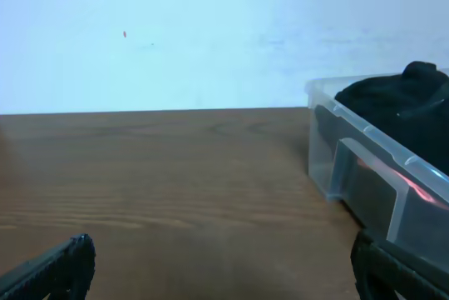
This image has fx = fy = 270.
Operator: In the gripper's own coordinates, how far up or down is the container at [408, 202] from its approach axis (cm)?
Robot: down 5.5
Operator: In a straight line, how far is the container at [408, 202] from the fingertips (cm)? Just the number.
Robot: 18.6
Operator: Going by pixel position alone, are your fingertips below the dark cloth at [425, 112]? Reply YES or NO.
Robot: YES
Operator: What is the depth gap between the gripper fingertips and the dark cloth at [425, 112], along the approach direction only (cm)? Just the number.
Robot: 17.8
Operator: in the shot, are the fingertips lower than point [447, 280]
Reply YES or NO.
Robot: NO
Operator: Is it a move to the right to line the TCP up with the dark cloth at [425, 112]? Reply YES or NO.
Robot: YES
